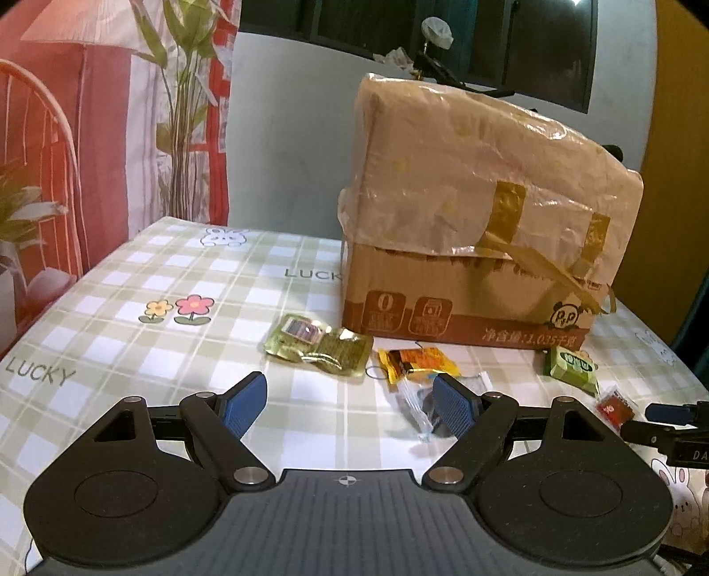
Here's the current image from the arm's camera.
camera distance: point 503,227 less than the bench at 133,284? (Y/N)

Y.

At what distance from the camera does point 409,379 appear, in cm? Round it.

25 centimetres.

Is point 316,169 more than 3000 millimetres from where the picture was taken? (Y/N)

N.

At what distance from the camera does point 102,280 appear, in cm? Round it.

33 centimetres.

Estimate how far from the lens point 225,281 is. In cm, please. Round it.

37 centimetres.

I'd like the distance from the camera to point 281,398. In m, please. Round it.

0.24 metres.

